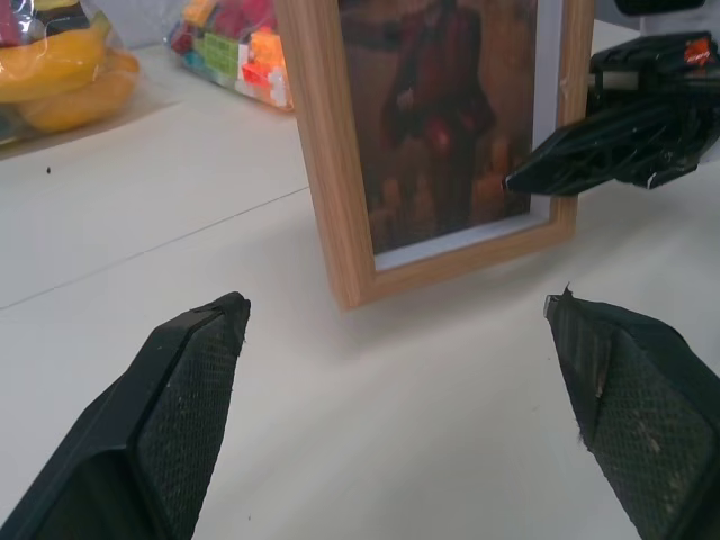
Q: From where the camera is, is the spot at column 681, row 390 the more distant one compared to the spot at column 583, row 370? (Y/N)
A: N
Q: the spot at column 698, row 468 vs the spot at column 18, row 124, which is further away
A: spot at column 18, row 124
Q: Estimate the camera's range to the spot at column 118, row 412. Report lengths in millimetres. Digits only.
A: 60
